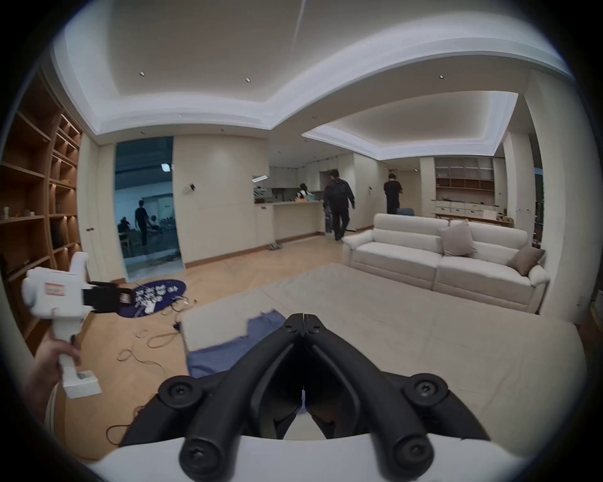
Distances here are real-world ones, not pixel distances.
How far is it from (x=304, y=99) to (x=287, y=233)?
114.94 inches

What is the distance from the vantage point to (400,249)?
2.021 metres

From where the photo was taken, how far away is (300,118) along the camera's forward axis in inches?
99.27

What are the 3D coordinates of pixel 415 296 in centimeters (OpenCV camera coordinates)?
(60.5, 29.0, 79.2)

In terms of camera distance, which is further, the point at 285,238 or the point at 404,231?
the point at 285,238

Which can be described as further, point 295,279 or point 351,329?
point 295,279

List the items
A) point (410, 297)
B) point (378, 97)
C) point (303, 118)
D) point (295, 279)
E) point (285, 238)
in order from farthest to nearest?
1. point (285, 238)
2. point (303, 118)
3. point (378, 97)
4. point (295, 279)
5. point (410, 297)

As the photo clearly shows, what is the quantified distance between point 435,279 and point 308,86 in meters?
2.861

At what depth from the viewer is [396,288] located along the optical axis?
0.903m

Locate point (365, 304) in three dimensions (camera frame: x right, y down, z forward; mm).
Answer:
(306, 300, 787)

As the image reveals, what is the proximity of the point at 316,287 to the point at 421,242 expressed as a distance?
182.1 cm

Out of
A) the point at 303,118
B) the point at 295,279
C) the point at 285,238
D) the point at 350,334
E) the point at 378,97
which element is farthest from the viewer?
the point at 285,238

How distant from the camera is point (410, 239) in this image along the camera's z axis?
7.015ft

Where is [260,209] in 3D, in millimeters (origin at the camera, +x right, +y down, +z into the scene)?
(-876, -699, 3768)

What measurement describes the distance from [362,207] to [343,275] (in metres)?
4.512

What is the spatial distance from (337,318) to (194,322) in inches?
24.51

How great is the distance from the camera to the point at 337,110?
7.304 ft

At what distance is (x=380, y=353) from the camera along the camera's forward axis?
1.586 ft

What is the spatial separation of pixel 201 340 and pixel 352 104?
116.15 inches

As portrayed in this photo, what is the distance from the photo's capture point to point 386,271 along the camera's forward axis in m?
1.976

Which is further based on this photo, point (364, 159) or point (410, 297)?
point (364, 159)

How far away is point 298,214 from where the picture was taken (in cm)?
436.4

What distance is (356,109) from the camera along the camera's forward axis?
7.016 feet
